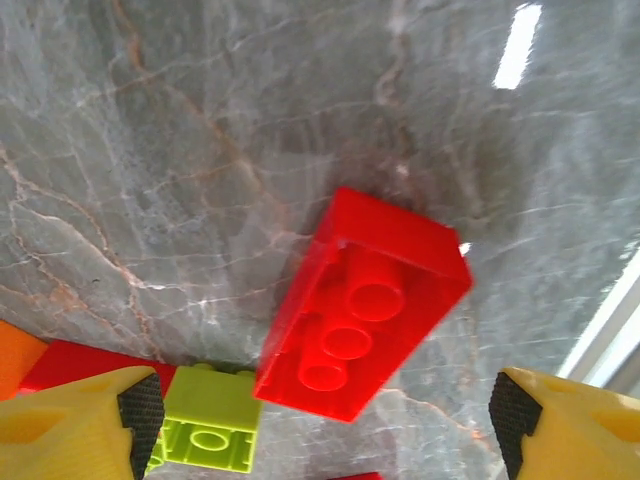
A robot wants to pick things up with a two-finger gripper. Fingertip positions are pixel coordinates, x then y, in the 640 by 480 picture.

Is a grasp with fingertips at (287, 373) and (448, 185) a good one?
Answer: Yes

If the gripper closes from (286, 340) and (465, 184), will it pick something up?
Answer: No

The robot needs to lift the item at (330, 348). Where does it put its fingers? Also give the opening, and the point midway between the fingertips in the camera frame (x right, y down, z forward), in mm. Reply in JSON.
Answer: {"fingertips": [[215, 234], [480, 324]], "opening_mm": 79, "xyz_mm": [9, 12, 107]}

